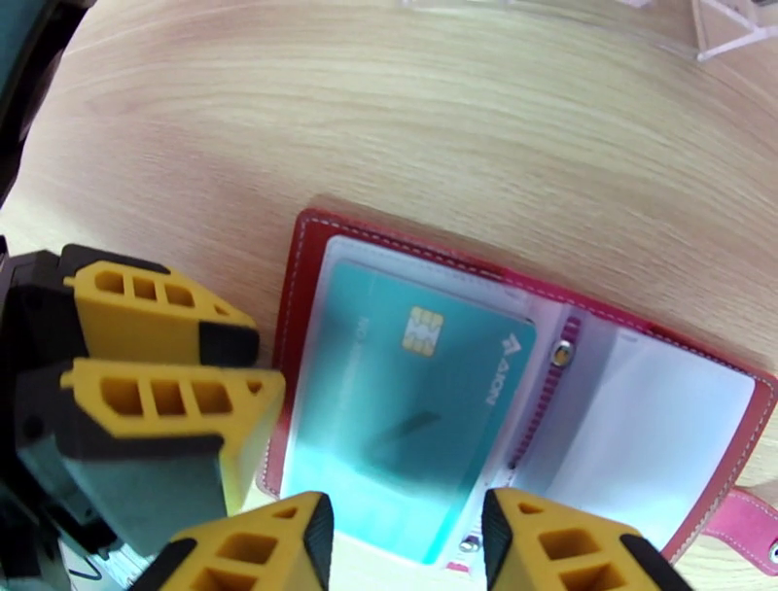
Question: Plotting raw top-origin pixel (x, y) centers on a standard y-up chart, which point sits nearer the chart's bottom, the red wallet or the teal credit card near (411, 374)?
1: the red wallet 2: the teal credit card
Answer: 1: the red wallet

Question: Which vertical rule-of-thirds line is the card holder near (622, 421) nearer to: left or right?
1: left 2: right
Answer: 2: right

